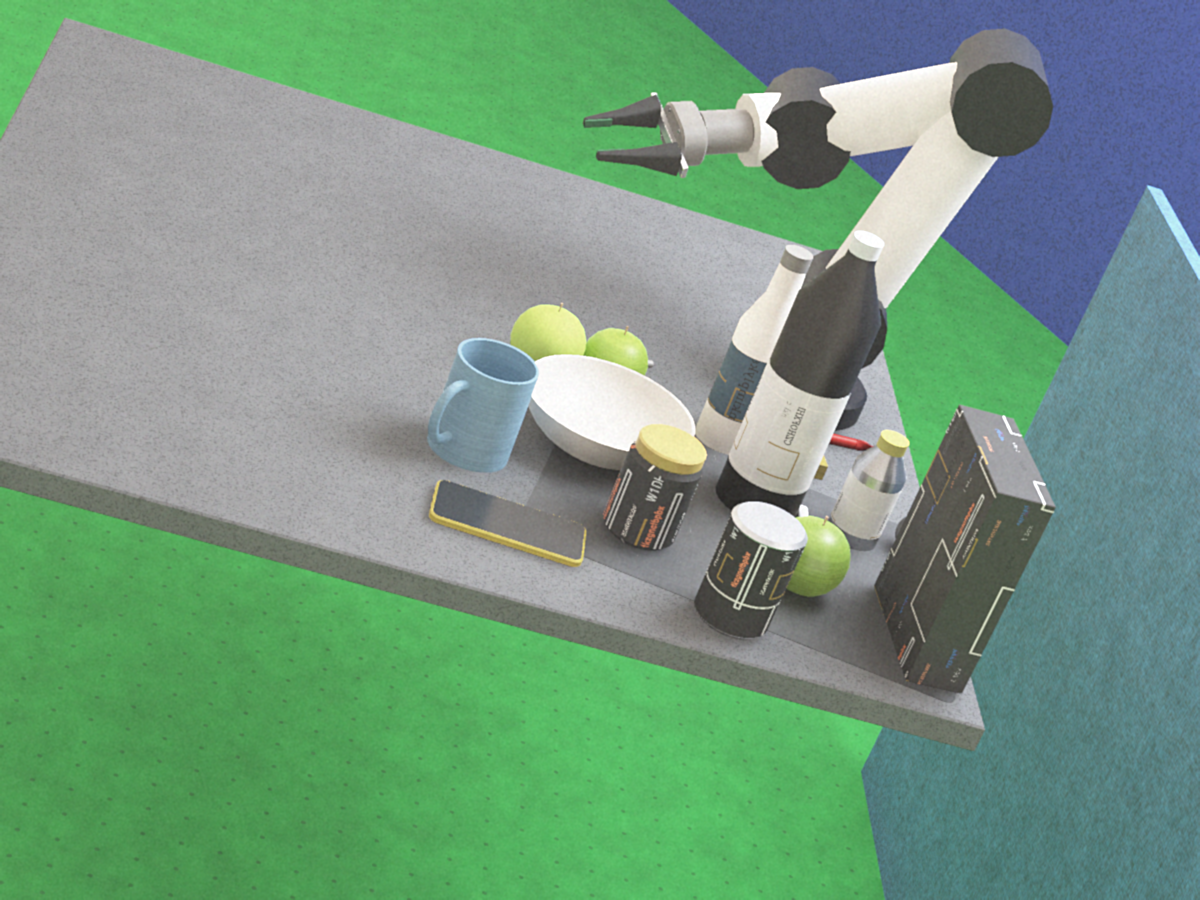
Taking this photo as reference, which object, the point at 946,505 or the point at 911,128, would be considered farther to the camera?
the point at 911,128

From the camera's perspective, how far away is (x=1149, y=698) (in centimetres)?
263.6

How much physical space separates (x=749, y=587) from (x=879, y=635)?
191mm

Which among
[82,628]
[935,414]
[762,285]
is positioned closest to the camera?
[762,285]

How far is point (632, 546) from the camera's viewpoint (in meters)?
2.280

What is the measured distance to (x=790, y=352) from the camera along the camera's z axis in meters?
2.328

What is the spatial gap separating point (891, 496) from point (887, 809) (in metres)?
1.077

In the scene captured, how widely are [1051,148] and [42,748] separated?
3053 mm

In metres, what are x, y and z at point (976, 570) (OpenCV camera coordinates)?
(0.345, 0.110, 2.178)

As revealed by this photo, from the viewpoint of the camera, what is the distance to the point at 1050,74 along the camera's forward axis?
5273 mm

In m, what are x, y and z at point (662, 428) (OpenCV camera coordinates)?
(0.060, -0.021, 2.277)

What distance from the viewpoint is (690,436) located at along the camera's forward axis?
7.487 ft

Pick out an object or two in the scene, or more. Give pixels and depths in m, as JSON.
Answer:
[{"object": "bottle", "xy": [806, 383], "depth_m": 2.327}, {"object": "mug", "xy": [482, 405], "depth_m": 2.267}]

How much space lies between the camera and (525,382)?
227.0 cm

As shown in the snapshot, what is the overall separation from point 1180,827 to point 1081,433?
2.321 ft

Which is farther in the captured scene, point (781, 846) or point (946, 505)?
point (781, 846)

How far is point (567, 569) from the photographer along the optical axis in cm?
220.6

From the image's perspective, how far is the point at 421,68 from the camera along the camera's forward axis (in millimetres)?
5368
